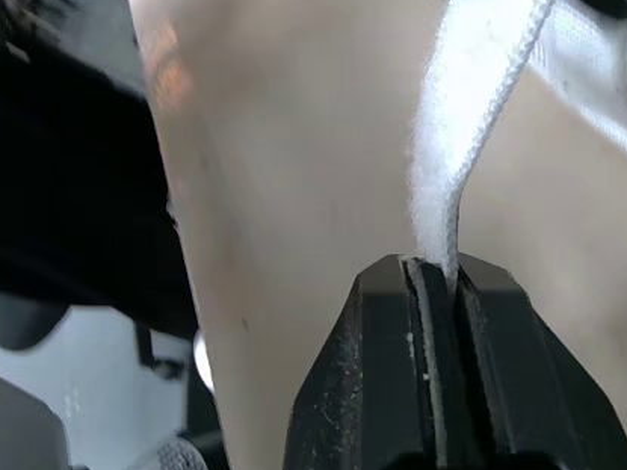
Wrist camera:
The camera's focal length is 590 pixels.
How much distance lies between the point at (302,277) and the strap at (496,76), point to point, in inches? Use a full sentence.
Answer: The Euclidean distance from the point at (302,277) to the strap at (496,76) measures 4.5 in.
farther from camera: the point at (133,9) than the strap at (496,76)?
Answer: Yes
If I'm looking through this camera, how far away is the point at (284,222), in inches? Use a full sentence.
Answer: In camera coordinates, the point at (284,222) has a depth of 7.5 in.
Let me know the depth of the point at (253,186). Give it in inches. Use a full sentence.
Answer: The camera depth at the point at (253,186) is 8.2 in.
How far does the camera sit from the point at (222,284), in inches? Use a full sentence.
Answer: In camera coordinates, the point at (222,284) has a depth of 7.9 in.
